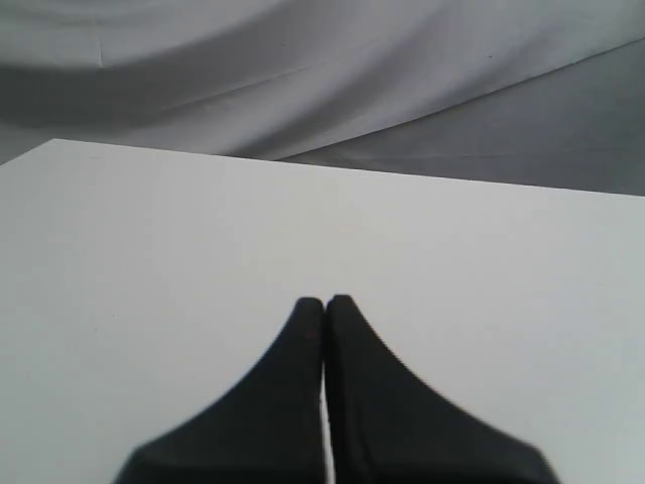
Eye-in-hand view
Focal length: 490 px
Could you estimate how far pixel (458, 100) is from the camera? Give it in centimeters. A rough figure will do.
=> about 111 centimeters
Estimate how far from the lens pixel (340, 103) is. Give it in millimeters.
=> about 1125 millimeters
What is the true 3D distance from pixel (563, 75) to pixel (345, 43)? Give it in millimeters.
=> about 476 millimeters
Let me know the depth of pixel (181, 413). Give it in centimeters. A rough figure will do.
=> about 34 centimeters
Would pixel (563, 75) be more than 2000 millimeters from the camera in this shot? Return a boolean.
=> false
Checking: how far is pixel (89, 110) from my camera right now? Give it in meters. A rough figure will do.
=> about 1.16 meters
